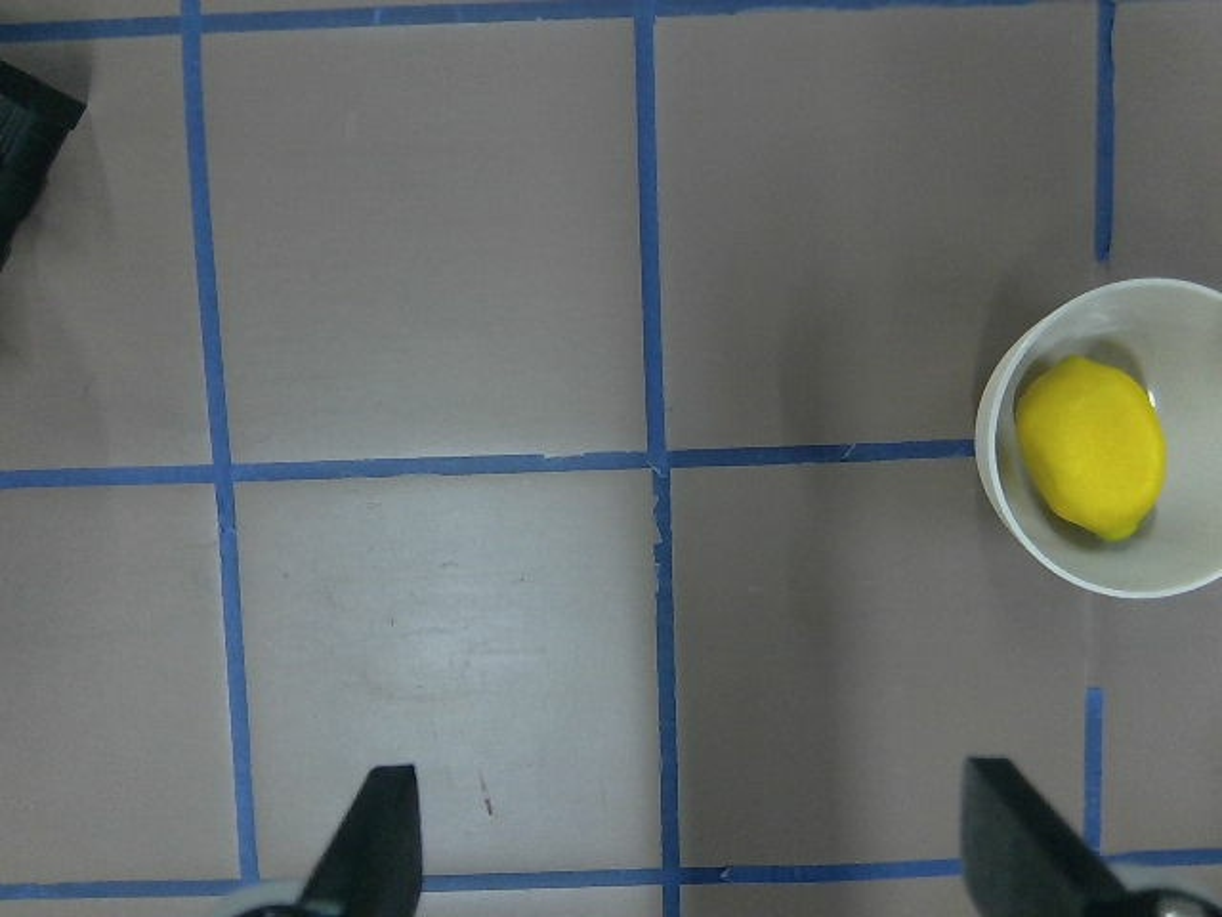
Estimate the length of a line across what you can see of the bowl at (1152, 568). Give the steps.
Physical span: about 14.3 cm
Edges: (1097, 289), (1097, 593)
Span in pixels = 593 - 289 = 304 px
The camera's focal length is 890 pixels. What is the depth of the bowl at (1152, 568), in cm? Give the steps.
Distance from the camera = focal length * physical span / span in pixels = 890 * 14.3 / 304 = 41.9 cm
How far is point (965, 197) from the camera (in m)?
0.473
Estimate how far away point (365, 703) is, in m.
0.498
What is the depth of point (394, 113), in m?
0.470
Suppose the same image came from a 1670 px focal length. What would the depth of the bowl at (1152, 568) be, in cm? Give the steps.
Distance from the camera = focal length * physical span / span in pixels = 1670 * 14.3 / 304 = 78.6 cm
